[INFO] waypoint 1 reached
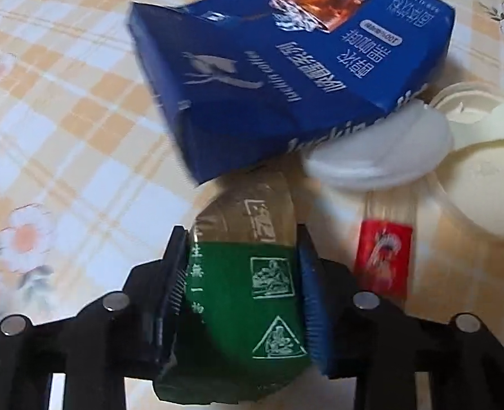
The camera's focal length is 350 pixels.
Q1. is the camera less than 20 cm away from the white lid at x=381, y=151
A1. yes

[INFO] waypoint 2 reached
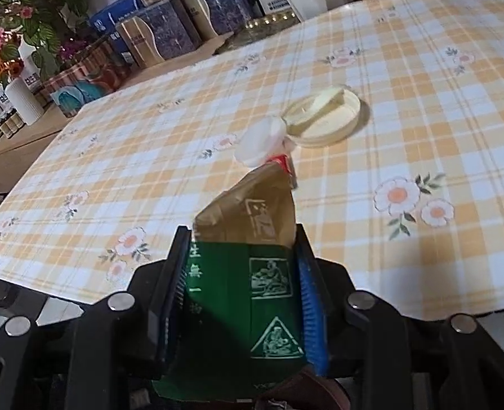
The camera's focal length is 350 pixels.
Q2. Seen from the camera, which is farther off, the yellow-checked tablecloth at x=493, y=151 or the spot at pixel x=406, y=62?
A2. the spot at pixel x=406, y=62

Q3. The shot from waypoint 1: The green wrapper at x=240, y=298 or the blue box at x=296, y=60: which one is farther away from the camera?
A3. the blue box

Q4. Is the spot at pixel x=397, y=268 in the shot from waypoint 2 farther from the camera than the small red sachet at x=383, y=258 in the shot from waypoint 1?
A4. yes

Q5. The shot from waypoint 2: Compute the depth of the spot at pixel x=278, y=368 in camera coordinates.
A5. 8.9 cm

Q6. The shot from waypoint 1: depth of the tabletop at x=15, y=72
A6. 21.6 cm

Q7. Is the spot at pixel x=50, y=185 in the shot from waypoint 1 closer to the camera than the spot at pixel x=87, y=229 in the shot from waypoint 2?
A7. yes

